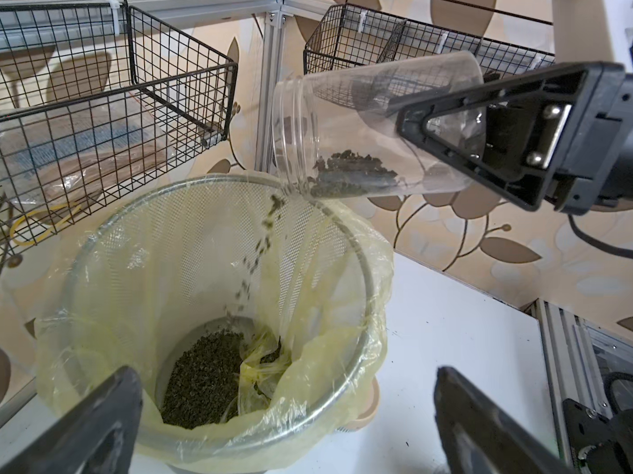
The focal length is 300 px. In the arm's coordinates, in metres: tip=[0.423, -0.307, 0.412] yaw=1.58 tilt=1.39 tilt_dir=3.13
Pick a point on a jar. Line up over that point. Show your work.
Jar: pixel (341, 151)
Spot straight below the gripper: below the image
Offset right in the image: about 0.033 m
Offset up in the image: about 0.135 m
Image right, in the arm's axes = (cos(yaw), sin(yaw)) = (cos(1.58), sin(1.58)) = (-0.009, 1.000)
Image up, in the arm's axes = (-sin(yaw), cos(yaw)) = (-1.000, -0.009)
Move = offset right * image right + offset up * image up = 0.033 * (-0.009, 1.000) + 0.135 * (-1.000, -0.009) = (-0.135, 0.032) m
New position = tip + move = (0.423, -0.307) + (-0.135, 0.032) = (0.288, -0.275) m
Length of the move = sqrt((-0.135)^2 + 0.032^2) = 0.139 m
Lined up before the move (within 0.02 m)? 0.139 >= 0.02, so no
